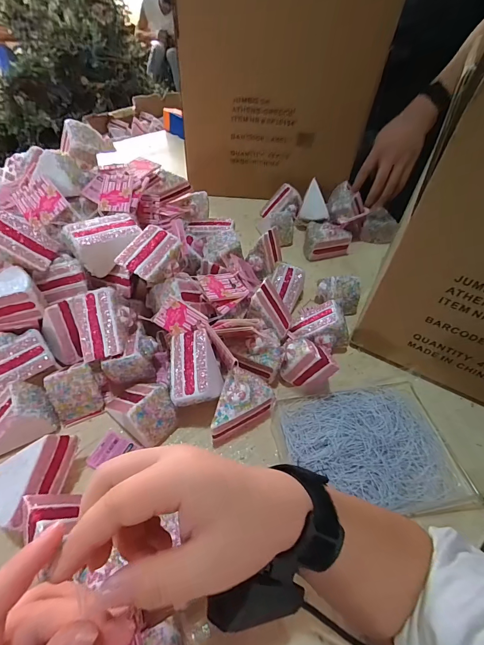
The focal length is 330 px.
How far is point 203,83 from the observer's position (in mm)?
670

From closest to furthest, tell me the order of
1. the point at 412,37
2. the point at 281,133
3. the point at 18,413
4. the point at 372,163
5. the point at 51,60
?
the point at 18,413 < the point at 372,163 < the point at 281,133 < the point at 412,37 < the point at 51,60

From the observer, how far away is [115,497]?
0.160m

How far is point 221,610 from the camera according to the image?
0.196m

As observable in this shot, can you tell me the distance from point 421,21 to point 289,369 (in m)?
0.937

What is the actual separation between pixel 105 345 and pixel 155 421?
112 mm

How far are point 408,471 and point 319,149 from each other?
26.66 inches

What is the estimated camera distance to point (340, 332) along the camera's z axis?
1.632 ft

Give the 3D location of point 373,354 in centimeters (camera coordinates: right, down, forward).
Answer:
(20.9, 5.1, 53.1)

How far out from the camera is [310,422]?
1.400 ft

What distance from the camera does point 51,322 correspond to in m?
0.431

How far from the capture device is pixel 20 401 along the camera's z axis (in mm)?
376

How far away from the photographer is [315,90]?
676mm

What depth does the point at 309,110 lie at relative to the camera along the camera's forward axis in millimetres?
705

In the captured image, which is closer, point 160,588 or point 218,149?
point 160,588

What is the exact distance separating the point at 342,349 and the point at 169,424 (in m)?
0.298

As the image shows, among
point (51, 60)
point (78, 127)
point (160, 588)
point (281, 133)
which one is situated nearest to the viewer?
point (160, 588)

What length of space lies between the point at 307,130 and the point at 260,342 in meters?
0.549

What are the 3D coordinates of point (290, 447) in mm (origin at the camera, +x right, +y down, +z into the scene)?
(58, 152, 405)

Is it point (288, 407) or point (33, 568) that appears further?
point (288, 407)

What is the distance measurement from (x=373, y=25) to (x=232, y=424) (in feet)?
2.326

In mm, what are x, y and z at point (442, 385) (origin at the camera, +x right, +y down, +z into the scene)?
(302, 96, 502)
